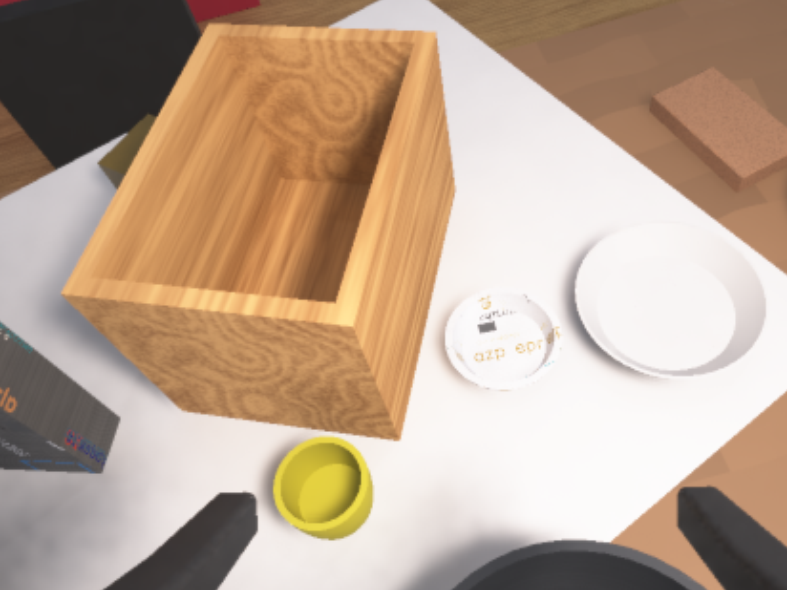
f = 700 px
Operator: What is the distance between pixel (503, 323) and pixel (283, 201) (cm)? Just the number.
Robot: 14.9
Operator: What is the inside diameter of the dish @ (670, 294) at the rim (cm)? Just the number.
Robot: 8.6
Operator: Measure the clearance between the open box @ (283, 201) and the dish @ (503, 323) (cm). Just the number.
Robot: 1.3
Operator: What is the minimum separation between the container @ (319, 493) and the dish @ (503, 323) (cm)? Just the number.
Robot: 6.0
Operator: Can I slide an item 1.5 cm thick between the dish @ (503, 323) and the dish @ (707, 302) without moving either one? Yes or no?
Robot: No.
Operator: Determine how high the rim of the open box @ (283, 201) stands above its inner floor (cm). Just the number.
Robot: 10.0
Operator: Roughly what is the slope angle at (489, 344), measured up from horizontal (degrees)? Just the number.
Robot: 0
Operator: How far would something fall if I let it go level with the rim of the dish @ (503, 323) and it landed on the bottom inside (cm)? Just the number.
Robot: 1.0
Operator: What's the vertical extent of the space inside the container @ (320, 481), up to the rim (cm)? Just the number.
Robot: 2.2
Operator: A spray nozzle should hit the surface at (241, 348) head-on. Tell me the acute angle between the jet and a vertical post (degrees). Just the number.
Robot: 90
